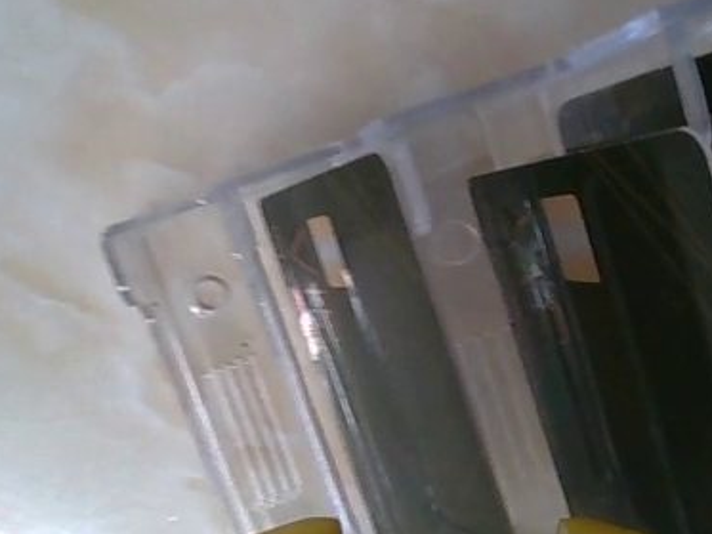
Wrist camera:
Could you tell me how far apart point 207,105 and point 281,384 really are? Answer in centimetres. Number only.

6.0

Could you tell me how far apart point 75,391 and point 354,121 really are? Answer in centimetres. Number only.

8.2

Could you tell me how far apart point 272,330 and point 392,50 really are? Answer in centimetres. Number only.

6.4

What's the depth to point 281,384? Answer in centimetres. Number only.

16.5

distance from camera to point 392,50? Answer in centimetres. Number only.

15.7

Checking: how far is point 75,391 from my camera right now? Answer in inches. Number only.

6.5

